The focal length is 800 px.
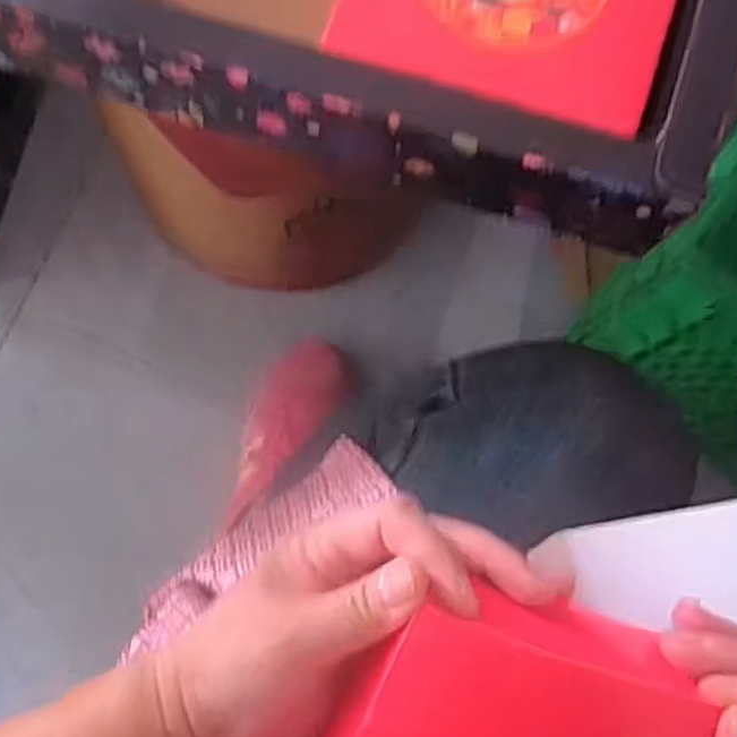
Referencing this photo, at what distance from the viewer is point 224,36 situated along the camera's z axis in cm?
30.0

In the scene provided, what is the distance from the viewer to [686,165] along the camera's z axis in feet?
1.005

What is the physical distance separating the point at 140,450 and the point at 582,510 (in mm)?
518

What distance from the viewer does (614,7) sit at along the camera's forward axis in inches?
13.09

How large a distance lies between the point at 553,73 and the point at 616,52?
0.086 ft

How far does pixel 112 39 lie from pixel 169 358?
48.3 cm

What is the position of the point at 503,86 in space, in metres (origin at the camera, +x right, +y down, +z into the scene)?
(0.050, -0.109, 0.324)

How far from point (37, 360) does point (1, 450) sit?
93 millimetres

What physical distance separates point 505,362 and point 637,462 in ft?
0.232

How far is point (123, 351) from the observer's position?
77.0 centimetres

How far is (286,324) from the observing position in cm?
74.7

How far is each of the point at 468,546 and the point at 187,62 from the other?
211 mm

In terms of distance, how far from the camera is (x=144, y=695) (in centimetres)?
27.6

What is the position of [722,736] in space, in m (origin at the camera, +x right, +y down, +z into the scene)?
(0.112, 0.119, 0.268)

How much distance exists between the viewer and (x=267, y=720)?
277mm

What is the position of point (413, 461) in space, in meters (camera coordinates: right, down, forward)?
(0.018, 0.042, 0.366)

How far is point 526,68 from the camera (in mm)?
326

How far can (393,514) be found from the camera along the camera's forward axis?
10.92 inches
